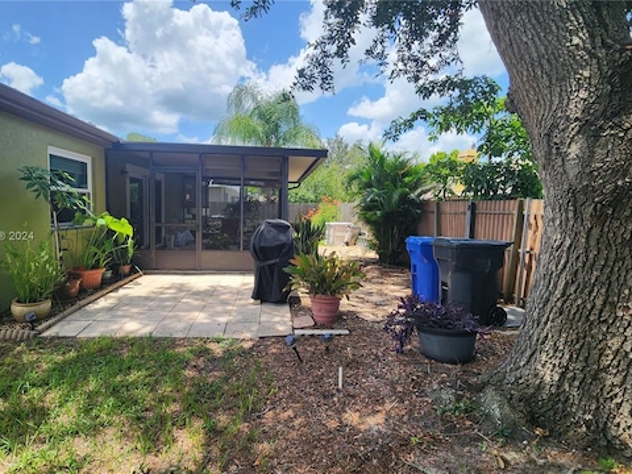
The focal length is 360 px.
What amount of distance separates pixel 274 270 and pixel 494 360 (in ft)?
9.77

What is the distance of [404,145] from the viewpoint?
31.8 ft

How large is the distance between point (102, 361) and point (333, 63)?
215 inches

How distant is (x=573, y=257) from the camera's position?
2209 mm

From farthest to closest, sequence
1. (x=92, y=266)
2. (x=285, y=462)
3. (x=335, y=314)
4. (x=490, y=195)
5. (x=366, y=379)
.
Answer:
1. (x=490, y=195)
2. (x=92, y=266)
3. (x=335, y=314)
4. (x=366, y=379)
5. (x=285, y=462)

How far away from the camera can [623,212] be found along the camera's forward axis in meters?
2.02

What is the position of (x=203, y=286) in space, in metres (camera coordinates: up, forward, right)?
(-0.89, 6.35, -2.06)

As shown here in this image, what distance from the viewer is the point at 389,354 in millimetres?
3440

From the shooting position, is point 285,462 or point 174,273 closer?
point 285,462

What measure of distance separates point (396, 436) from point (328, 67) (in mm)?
5570

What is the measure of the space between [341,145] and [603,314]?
38.0 meters

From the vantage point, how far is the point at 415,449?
7.08 ft

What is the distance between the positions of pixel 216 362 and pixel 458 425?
6.59 ft

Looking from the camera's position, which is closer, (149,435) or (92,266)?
(149,435)

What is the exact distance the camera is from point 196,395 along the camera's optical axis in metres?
2.64

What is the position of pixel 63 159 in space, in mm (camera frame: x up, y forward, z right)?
(1321, 5796, -4328)

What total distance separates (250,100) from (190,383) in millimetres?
21098

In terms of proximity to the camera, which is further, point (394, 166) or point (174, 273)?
point (394, 166)

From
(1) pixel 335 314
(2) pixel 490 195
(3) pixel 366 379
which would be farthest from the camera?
(2) pixel 490 195

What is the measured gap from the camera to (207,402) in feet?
8.43

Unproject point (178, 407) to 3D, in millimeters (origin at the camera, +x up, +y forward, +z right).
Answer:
(-1212, 2475, -985)

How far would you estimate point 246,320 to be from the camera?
445 cm

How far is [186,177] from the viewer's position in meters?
7.76
